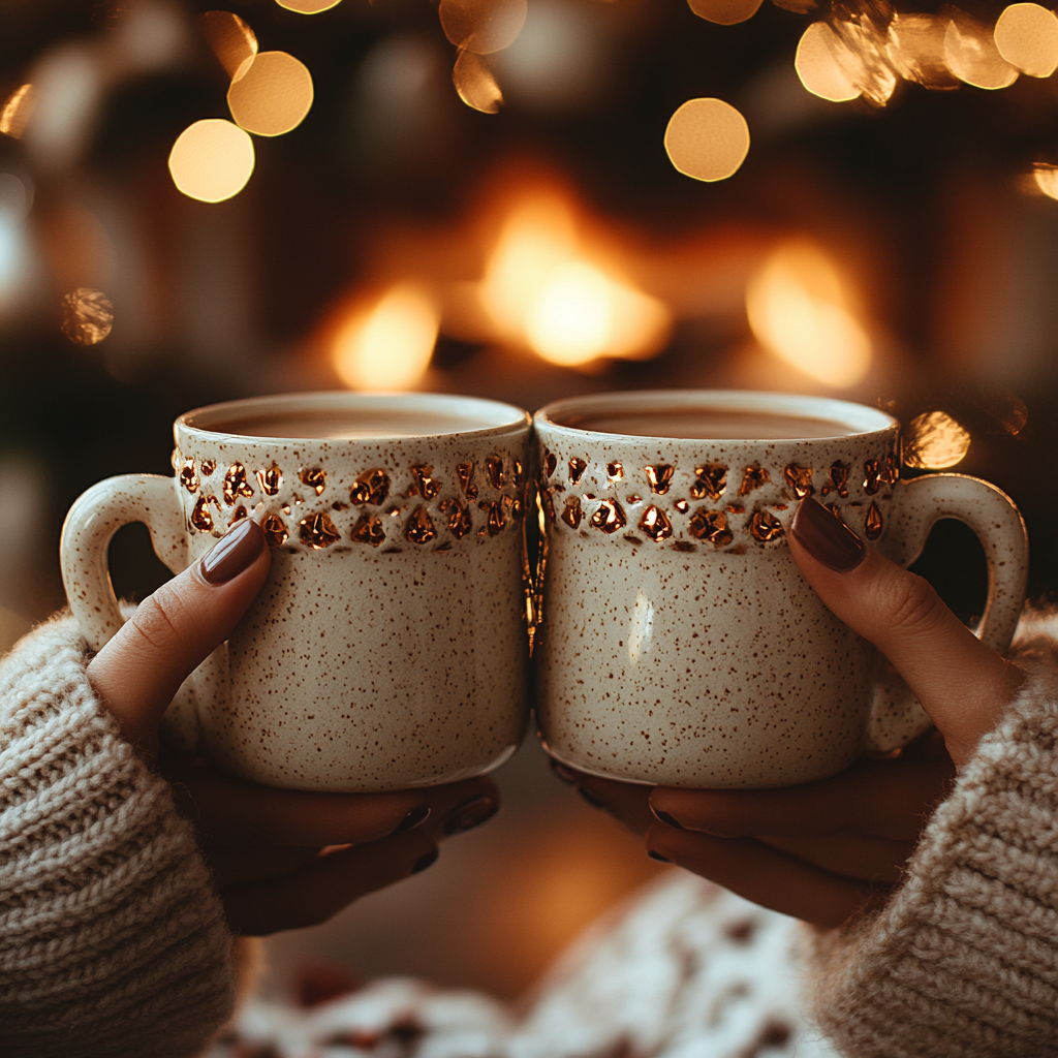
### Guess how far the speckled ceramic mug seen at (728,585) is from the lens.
about 0.322 metres

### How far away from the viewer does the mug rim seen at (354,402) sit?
about 0.381 metres

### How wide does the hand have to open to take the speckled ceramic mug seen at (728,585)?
about 0.116 metres

